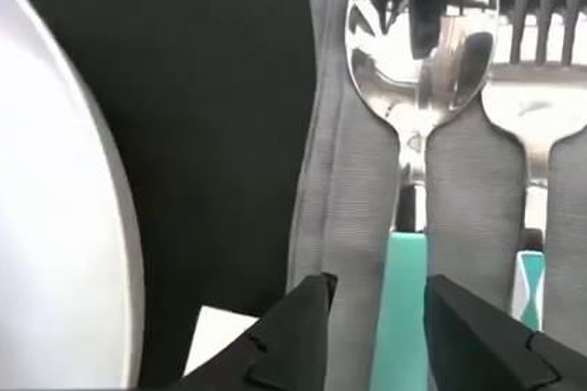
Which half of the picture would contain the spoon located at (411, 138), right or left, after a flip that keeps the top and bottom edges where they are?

Left

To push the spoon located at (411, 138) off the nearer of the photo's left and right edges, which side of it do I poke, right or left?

Left

